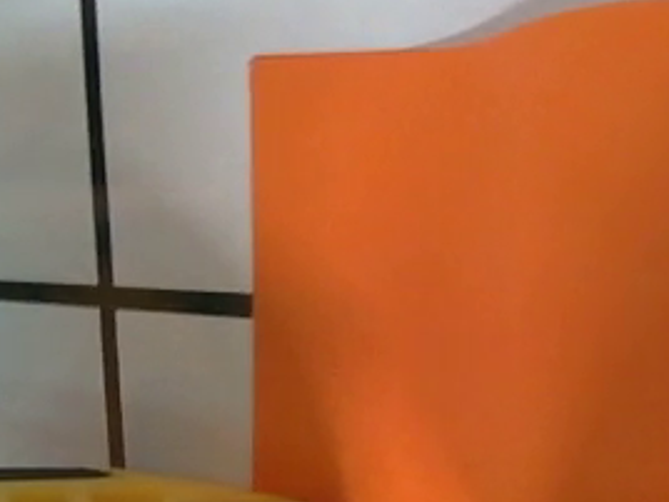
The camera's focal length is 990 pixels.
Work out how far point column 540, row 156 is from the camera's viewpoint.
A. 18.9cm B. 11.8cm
B
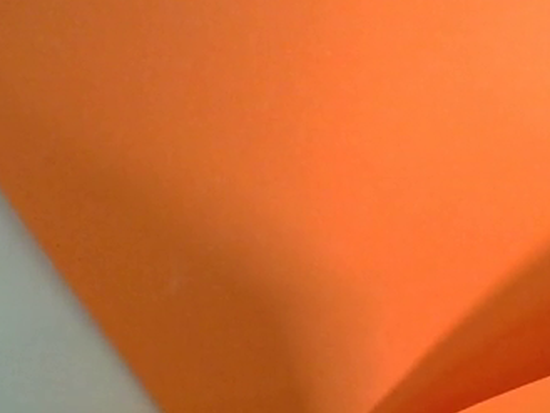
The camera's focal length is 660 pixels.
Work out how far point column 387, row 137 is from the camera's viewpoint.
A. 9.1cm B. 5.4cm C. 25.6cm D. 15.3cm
A
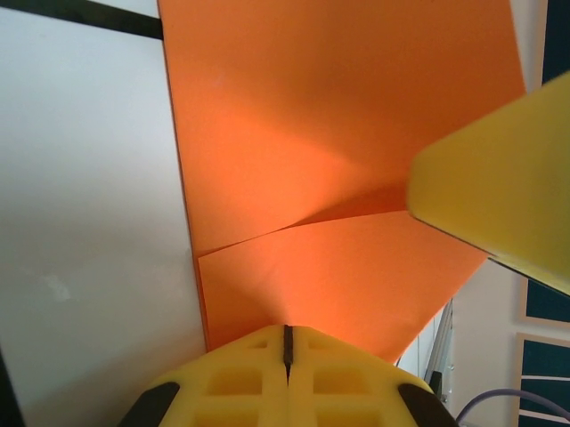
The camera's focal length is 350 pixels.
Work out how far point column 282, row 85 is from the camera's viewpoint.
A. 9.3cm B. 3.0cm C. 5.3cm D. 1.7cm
A
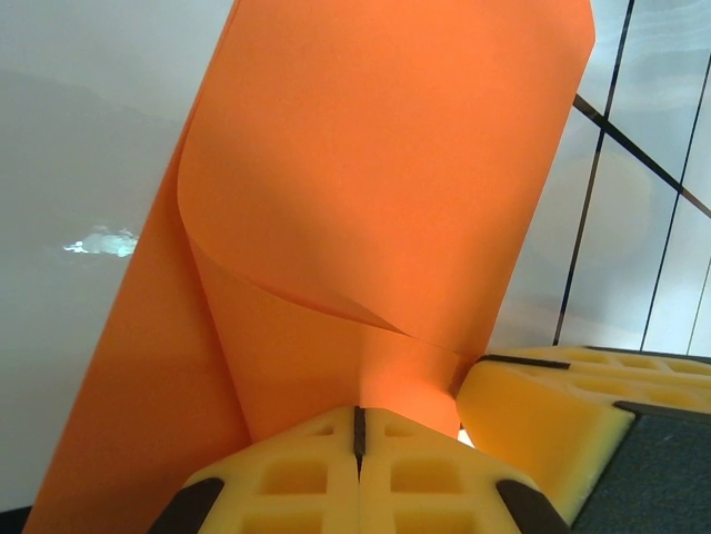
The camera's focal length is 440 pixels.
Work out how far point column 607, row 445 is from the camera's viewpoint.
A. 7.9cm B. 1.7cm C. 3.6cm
A
